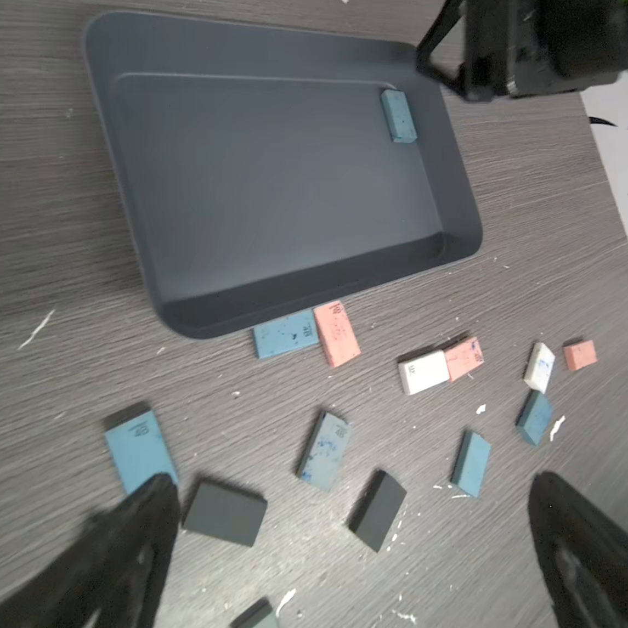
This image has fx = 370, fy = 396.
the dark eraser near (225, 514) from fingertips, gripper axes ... left 7.2 centimeters / down 12.4 centimeters / forward 7.6 centimeters
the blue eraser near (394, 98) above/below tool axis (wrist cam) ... up 8.1 centimeters
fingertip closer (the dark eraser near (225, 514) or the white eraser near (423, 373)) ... the dark eraser
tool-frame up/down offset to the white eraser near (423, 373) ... down 11.3 centimeters
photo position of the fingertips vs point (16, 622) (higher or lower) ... higher
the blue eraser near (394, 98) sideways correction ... right 4.5 centimeters
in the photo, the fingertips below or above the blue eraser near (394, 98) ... below
